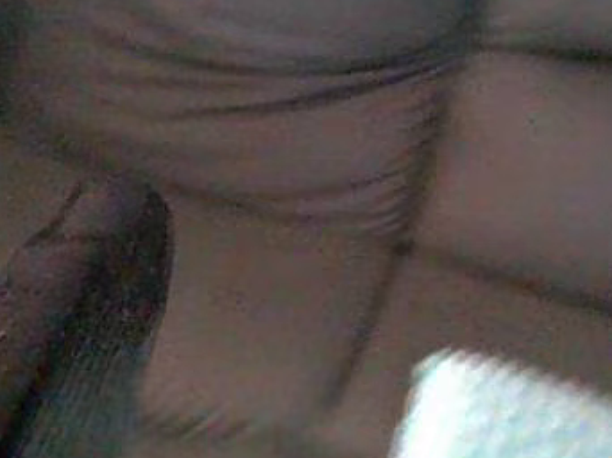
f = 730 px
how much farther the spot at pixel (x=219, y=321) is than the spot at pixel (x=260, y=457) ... 0.105 metres.
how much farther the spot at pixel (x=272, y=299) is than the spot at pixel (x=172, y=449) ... 0.143 metres.
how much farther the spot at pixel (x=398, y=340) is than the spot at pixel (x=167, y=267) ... 0.567 metres.
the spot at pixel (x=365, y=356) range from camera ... 0.646 metres.
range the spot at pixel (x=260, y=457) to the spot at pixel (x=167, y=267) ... 0.474 metres.
